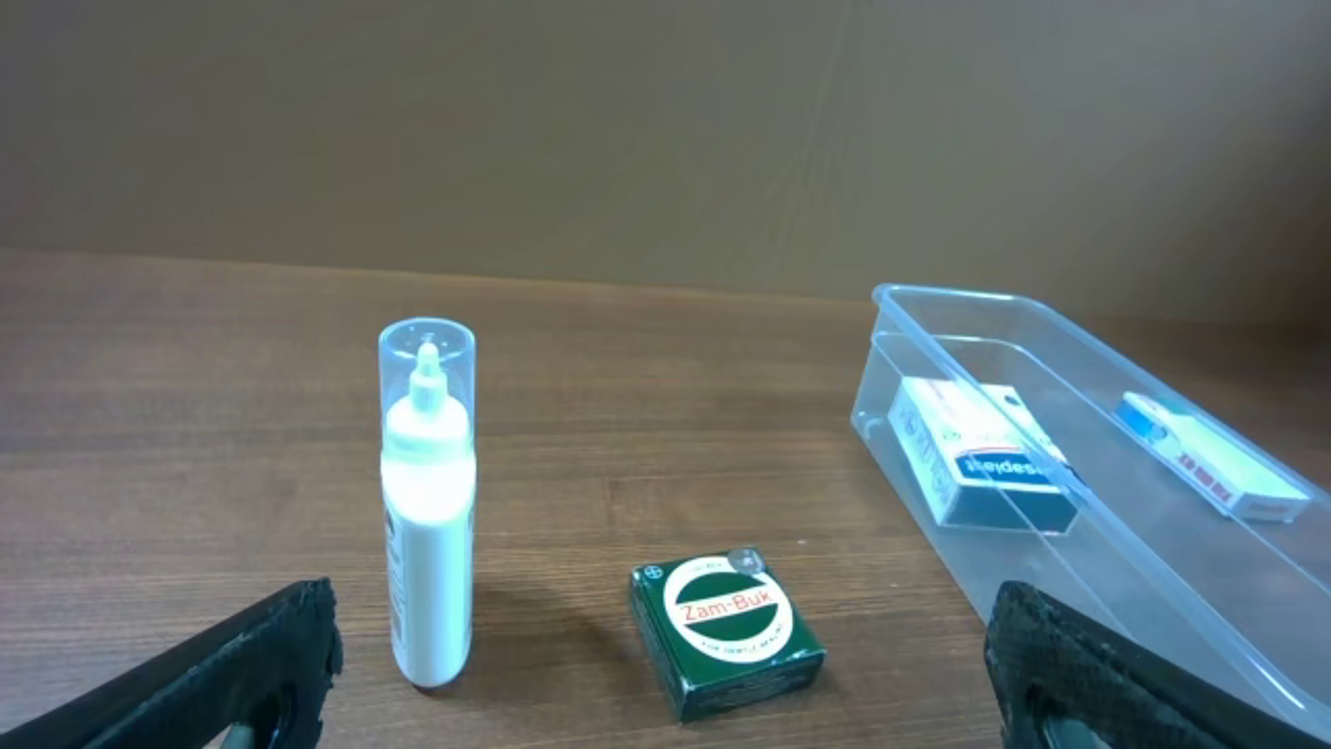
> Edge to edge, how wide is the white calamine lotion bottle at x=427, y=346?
About 0.027 metres.
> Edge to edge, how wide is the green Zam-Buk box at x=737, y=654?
About 0.065 metres.
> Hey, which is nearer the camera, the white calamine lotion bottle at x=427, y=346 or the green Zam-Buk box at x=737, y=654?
The white calamine lotion bottle.
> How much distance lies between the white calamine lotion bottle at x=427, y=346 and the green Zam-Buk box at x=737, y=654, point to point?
About 0.168 metres.
